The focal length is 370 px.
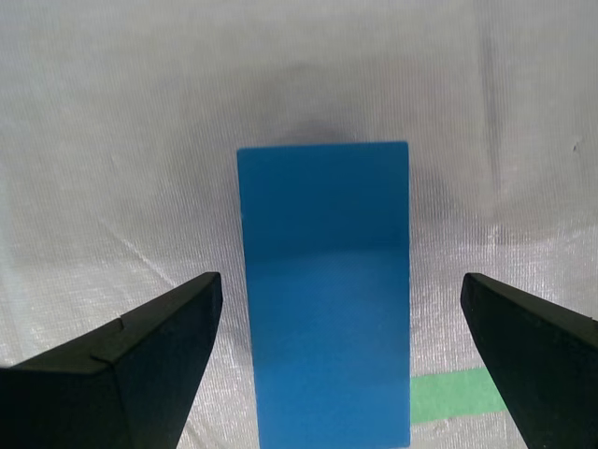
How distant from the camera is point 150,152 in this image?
0.374 feet

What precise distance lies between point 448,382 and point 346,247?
81 millimetres

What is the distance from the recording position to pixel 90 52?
0.110m

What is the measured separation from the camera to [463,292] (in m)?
0.106

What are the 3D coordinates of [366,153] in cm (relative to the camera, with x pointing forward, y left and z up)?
(8.3, -1.4, 1.7)

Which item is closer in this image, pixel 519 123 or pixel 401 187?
pixel 401 187

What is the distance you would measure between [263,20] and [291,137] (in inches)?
1.38

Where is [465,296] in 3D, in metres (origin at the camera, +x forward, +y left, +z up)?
(0.104, -0.046, -0.020)

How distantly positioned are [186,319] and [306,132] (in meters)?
0.065

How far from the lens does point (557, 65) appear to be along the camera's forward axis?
112 mm

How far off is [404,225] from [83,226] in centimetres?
9.9

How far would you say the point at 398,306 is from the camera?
0.088m

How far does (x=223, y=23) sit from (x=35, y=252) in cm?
9.4

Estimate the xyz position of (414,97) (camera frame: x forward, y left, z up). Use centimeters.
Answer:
(11.3, -3.3, 4.0)

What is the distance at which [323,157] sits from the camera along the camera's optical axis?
83 millimetres

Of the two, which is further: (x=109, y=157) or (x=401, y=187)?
(x=109, y=157)

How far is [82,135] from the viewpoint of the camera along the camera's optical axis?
11.3 centimetres

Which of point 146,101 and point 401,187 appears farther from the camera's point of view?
point 146,101

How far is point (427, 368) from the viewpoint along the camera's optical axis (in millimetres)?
128

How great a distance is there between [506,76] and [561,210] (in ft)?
0.153

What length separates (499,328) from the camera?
3.43 inches
